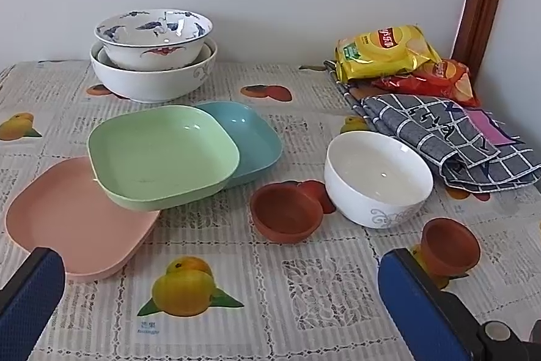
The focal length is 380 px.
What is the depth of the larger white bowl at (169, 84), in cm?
54.7
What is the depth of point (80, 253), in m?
0.325
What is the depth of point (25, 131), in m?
0.475
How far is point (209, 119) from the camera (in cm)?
41.8
